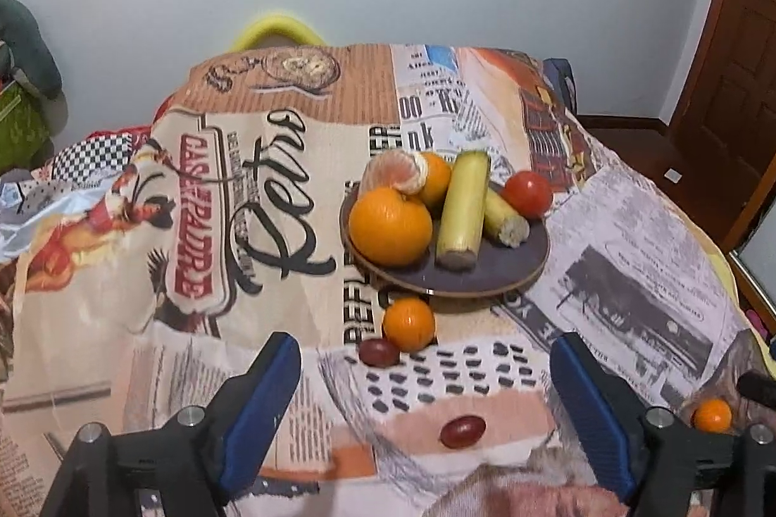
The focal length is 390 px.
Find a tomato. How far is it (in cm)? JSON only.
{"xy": [529, 193], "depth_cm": 36.2}
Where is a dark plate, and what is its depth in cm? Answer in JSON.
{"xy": [501, 270], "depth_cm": 32.9}
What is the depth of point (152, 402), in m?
0.186
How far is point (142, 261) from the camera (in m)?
0.271
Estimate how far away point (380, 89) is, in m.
0.570
